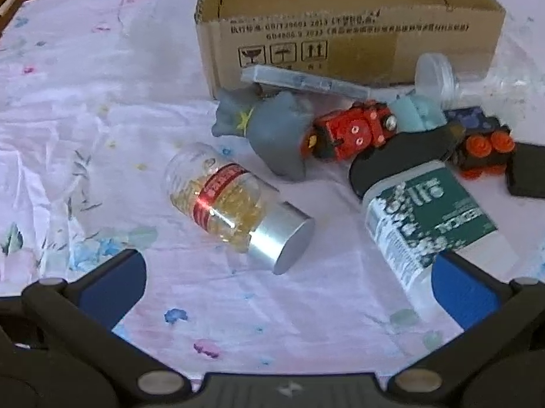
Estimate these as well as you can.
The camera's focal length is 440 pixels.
- From the camera's viewpoint, on which side of the capsule jar is the red toy not located: left or right?
- left
- Would rotating the camera to the left push the pink floral cloth at x=47, y=120 further from the centre of view?
- no
- Which has fewer pixel columns between it and the image's left edge: the red toy or the capsule jar?
- the capsule jar
